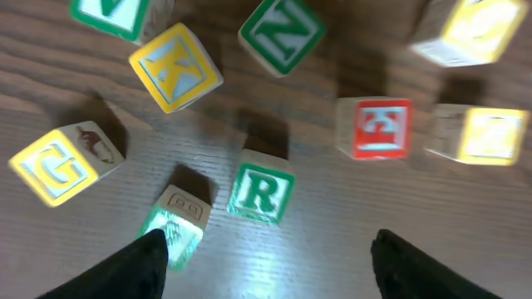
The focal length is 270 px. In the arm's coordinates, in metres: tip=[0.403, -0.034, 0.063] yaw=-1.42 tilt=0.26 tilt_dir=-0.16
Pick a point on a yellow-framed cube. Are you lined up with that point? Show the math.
Yellow-framed cube: pixel (172, 65)
Spot straight below the gripper: (259, 197)
Offset right in the image: about -0.040 m
Offset up in the image: about 0.065 m
Image right, in the arm's axes = (cos(yaw), sin(yaw)) = (cos(-1.42), sin(-1.42)) = (0.150, -0.989)
Image up, in the arm's axes = (-sin(yaw), cos(yaw)) = (0.989, 0.150)
Move = offset right * image right + offset up * image up = -0.040 * (0.150, -0.989) + 0.065 * (0.989, 0.150) = (0.058, 0.049) m
Target = tip + move = (0.403, -0.034) + (0.058, 0.049) = (0.461, 0.015) m
Length of the move = sqrt(0.058^2 + 0.049^2) = 0.076 m
Lined up (within 0.02 m)? 0.076 >= 0.02, so no
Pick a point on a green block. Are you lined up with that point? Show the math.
Green block: pixel (264, 179)
Spot straight below the gripper: (259, 197)
Offset right in the image: about 0.002 m
Offset up in the image: about 0.009 m
Image right, in the arm's axes = (cos(yaw), sin(yaw)) = (cos(-1.42), sin(-1.42)) = (0.150, -0.989)
Image up, in the arm's axes = (-sin(yaw), cos(yaw)) = (0.989, 0.150)
Move = offset right * image right + offset up * image up = 0.002 * (0.150, -0.989) + 0.009 * (0.989, 0.150) = (0.009, -0.001) m
Target = tip + move = (0.403, -0.034) + (0.009, -0.001) = (0.412, -0.035) m
Length of the move = sqrt(0.009^2 + (-0.001)^2) = 0.009 m
Lined up (within 0.02 m)? 0.009 < 0.02, so yes
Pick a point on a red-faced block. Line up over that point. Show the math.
Red-faced block: pixel (374, 119)
Spot straight below the gripper: (259, 197)
Offset right in the image: about 0.058 m
Offset up in the image: about 0.040 m
Image right, in the arm's axes = (cos(yaw), sin(yaw)) = (cos(-1.42), sin(-1.42)) = (0.150, -0.989)
Image up, in the arm's axes = (-sin(yaw), cos(yaw)) = (0.989, 0.150)
Move = offset right * image right + offset up * image up = 0.058 * (0.150, -0.989) + 0.040 * (0.989, 0.150) = (0.048, -0.051) m
Target = tip + move = (0.403, -0.034) + (0.048, -0.051) = (0.451, -0.085) m
Length of the move = sqrt(0.048^2 + (-0.051)^2) = 0.070 m
Lined up already (within 0.02 m)? 0.070 >= 0.02, so no
